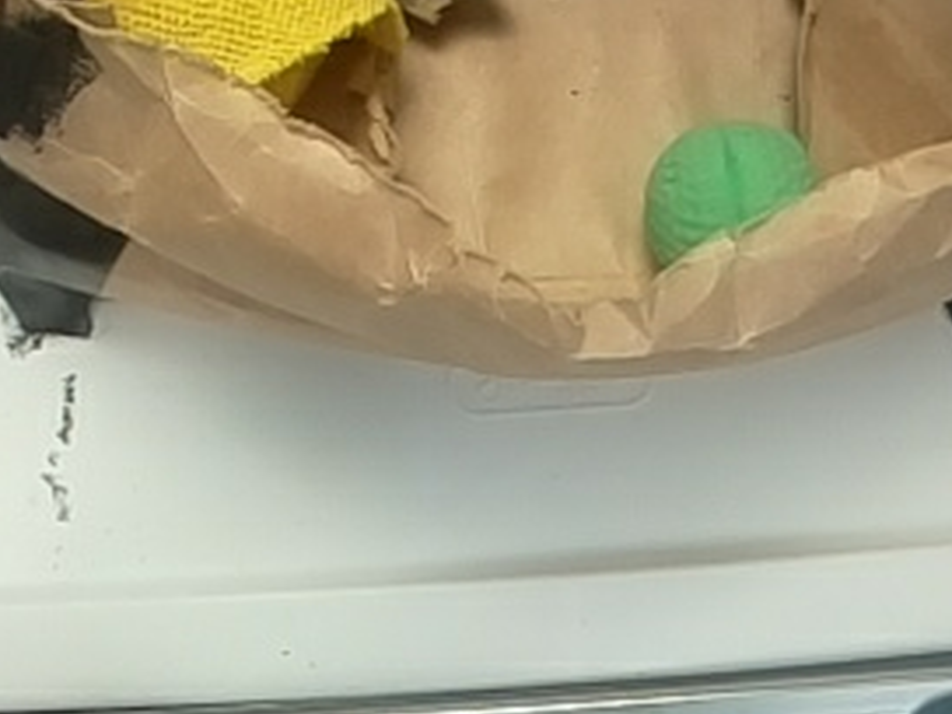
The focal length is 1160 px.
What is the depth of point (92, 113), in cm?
16.8
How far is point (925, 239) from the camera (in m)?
0.160
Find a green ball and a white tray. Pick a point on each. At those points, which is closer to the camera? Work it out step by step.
Green ball: pixel (729, 187), depth ≈ 25.1 cm
White tray: pixel (495, 540), depth ≈ 28.4 cm
Compare the depths: 25.1 < 28.4
Closer: green ball
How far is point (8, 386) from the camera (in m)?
0.291
